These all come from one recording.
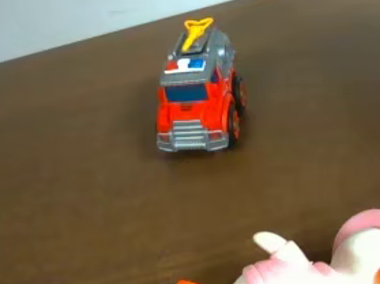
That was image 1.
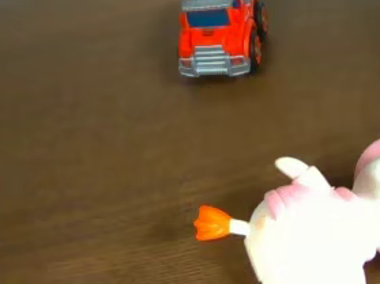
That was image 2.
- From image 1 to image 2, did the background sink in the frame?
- no
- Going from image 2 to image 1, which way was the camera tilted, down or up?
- up
